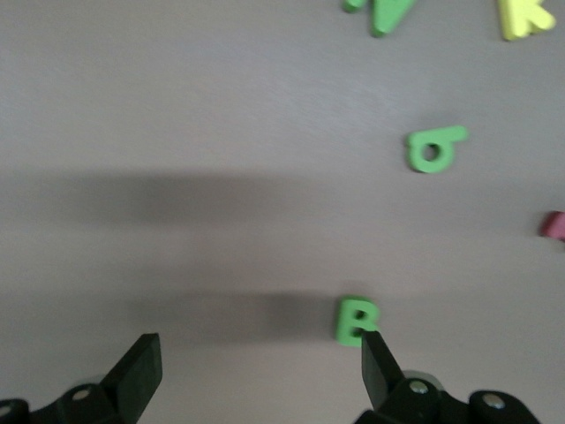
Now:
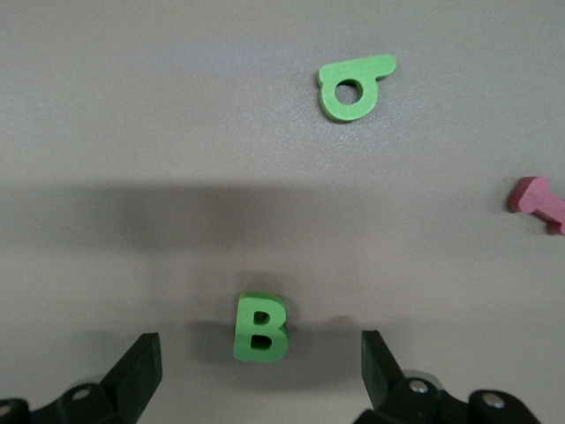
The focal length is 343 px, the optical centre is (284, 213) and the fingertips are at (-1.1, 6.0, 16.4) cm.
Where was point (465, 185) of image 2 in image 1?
[509, 218]
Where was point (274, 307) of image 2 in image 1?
[370, 308]
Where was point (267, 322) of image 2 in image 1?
[364, 318]
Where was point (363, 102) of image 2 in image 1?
[442, 161]
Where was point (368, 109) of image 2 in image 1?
[445, 165]
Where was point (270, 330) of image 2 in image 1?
[367, 324]
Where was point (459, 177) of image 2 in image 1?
[505, 212]
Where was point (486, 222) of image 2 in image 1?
[523, 244]
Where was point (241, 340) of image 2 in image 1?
[344, 330]
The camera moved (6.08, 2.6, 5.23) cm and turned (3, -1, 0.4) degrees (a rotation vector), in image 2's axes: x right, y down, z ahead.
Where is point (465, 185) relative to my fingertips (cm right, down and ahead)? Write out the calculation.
Match in image 1: (509, 218)
Lens distortion: small
Without the rotation = (509, 218) rotated by (-3, 1, -0.4) degrees = (518, 235)
Disparity in x = 518 - 465 = 53 px
Pixels from centre = 518 - 284 = 234 px
Depth = (focal length × move right - pixels from centre × move ahead) / disparity = (343 × 6.08 - 234 × 5.23) / 53 = (2085.44 - 1223.82) / 53 = 861.62 / 53 = 16.3 cm
Right of the camera = (x - centre x) × depth / focal length = (465 - 284) × 16.3 / 343 = 8.6 cm
Down from the camera = (y - centre y) × depth / focal length = (185 - 213) × 16.3 / 343 = -1.3 cm
From the fingertips = (right, down, depth) - fingertips = (8.6, -1.3, 16.3) - (-1.1, 6.0, 16.4) = (9.7, -7.3, -0.1) cm
Would the fingertips close on that exact spot? no
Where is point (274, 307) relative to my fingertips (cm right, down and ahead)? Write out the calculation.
Match in image 1: (370, 308)
Lens distortion: small
Without the rotation = (370, 308) rotated by (-3, 1, -0.4) degrees = (379, 327)
Disparity in x = 379 - 274 = 105 px
Pixels from centre = 379 - 284 = 95 px
Depth = (focal length × move right - pixels from centre × move ahead) / disparity = (343 × 6.08 - 95 × 5.23) / 105 = (2085.44 - 496.85) / 105 = 1588.59 / 105 = 15.1 cm
Right of the camera = (x - centre x) × depth / focal length = (274 - 284) × 15.1 / 343 = -0.4 cm
Down from the camera = (y - centre y) × depth / focal length = (307 - 213) × 15.1 / 343 = 4.1 cm
From the fingertips = (right, down, depth) - fingertips = (-0.4, 4.1, 15.1) - (-1.1, 6.0, 16.4) = (0.7, -1.9, -1.3) cm
Would the fingertips close on that exact spot? no
